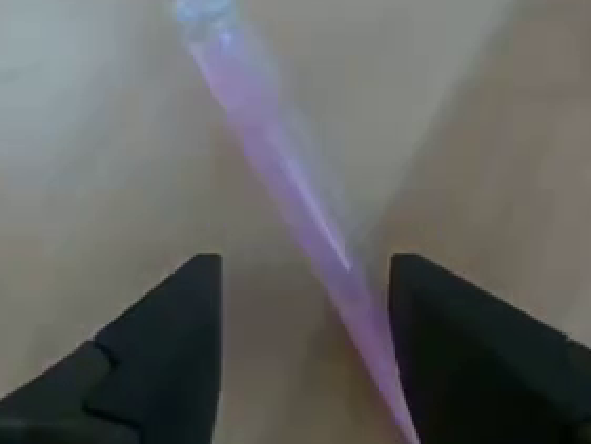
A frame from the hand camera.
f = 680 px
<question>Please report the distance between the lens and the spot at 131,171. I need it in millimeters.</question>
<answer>about 110 mm</answer>
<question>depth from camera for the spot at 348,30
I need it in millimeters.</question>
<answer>about 117 mm</answer>
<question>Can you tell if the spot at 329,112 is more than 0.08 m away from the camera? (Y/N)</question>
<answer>Y</answer>
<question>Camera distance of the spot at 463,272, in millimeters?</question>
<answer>about 122 mm</answer>
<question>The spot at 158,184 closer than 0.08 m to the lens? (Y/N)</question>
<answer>N</answer>
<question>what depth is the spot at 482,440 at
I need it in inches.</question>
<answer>about 3.1 in</answer>
